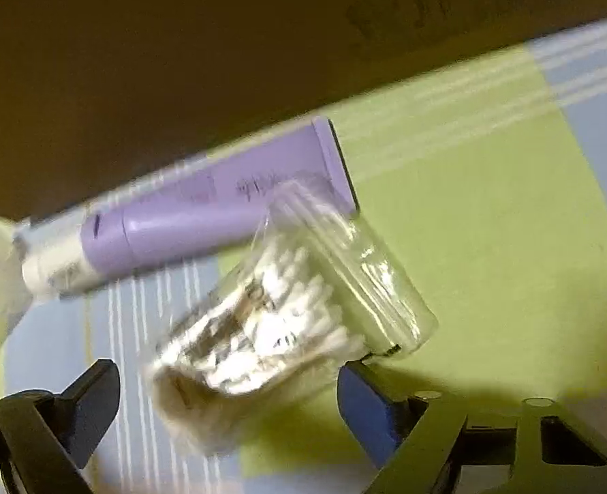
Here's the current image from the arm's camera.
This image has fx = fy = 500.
From the viewpoint of this photo, the purple tube seen at <202, 220> is 193 millimeters away.
Measured from the camera, the spot at <483, 62> sits behind the spot at <570, 292> by 34 millimeters.
In this image, the depth of the spot at <291, 325> is roughly 163 millimeters.
The distance between the lens and the spot at <568, 489> is 61 millimeters.
The photo places the spot at <100, 134> at a depth of 197 millimeters.
In this image, the depth of the spot at <470, 369> is roughly 155 millimeters.
